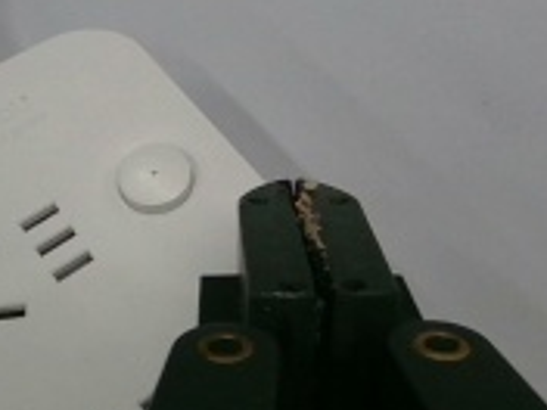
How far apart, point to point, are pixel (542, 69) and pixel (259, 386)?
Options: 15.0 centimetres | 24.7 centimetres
15.0 centimetres
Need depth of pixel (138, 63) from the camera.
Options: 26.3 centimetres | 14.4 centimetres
14.4 centimetres
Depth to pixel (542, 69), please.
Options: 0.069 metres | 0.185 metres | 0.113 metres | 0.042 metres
0.185 metres
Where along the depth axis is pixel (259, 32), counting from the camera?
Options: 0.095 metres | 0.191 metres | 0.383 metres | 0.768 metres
0.191 metres
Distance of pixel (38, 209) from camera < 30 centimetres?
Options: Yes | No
Yes
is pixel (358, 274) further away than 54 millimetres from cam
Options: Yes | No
Yes
